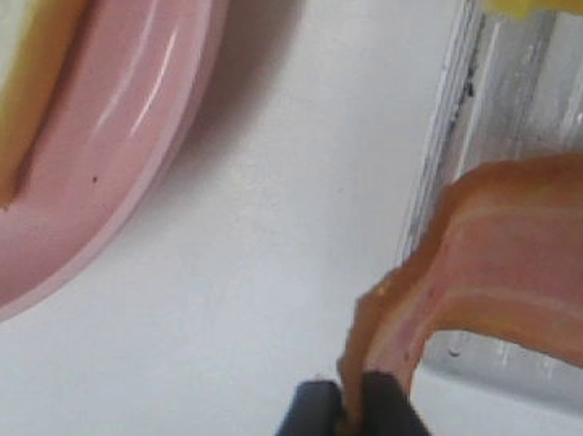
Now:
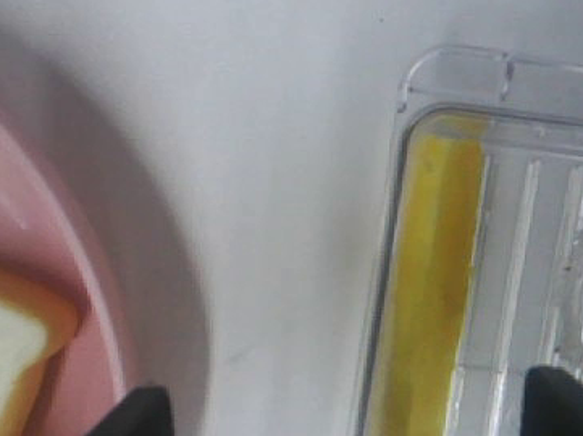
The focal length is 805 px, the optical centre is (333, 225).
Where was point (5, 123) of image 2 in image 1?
out of view
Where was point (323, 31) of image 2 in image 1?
out of view
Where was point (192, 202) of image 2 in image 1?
out of view
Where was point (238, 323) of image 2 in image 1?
out of view
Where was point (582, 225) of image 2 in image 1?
out of view
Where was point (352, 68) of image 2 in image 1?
out of view
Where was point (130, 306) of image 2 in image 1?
out of view
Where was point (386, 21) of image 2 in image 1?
out of view
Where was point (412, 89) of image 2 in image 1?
out of view
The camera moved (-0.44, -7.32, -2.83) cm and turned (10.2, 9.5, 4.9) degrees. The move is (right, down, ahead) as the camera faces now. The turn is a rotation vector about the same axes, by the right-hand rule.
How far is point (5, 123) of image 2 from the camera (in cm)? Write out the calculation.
In image 1: out of view, so can't triangulate
Depth ≈ 17.0 cm
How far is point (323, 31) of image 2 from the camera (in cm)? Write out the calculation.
In image 1: out of view, so can't triangulate
Depth ≈ 19.5 cm
